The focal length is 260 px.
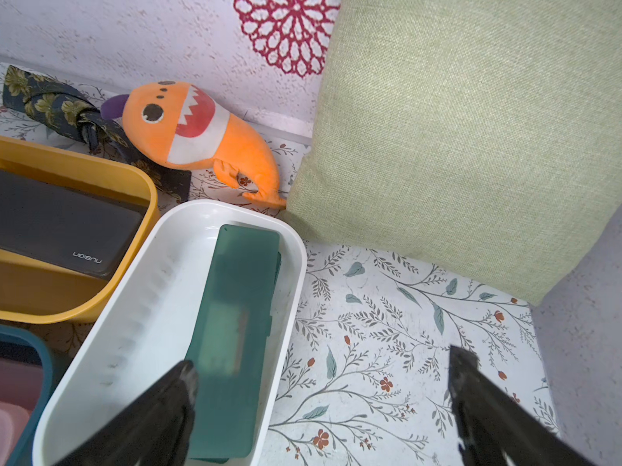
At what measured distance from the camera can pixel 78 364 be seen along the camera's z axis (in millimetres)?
220

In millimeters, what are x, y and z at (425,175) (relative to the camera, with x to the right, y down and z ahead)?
(120, -56, 264)

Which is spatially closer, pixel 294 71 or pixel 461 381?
pixel 461 381

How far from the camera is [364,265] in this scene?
1.225 ft

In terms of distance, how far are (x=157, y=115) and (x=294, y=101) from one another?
22.5 cm

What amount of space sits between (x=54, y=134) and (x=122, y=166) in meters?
0.19

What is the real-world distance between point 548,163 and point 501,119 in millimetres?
69

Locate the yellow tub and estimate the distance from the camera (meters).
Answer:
(54, 159), 0.312 meters

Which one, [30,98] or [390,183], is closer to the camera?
[390,183]

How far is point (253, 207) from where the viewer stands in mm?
385

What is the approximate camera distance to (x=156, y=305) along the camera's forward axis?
11.87 inches

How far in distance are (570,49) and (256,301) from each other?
352mm

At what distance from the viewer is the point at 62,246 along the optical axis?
26.8 cm

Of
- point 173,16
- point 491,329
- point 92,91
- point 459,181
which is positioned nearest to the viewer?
point 459,181

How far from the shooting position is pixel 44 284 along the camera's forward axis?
29.7 cm

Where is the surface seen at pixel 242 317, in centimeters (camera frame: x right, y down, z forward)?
(-6.8, 8.0, 26.9)

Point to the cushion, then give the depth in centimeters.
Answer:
(478, 141), 24.0 centimeters

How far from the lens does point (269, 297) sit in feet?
0.92

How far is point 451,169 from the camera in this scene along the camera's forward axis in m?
0.26
